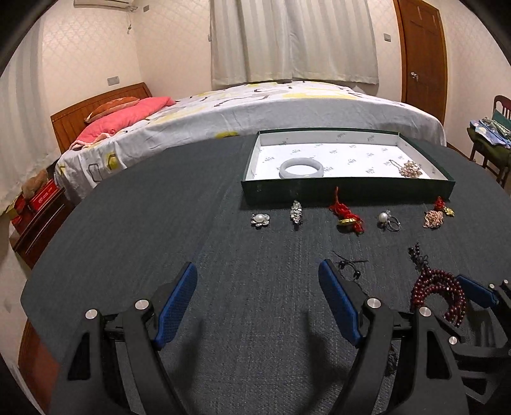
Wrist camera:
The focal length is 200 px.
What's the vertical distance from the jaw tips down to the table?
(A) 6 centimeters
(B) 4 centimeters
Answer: B
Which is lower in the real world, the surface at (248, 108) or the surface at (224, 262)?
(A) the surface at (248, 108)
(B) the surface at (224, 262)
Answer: B
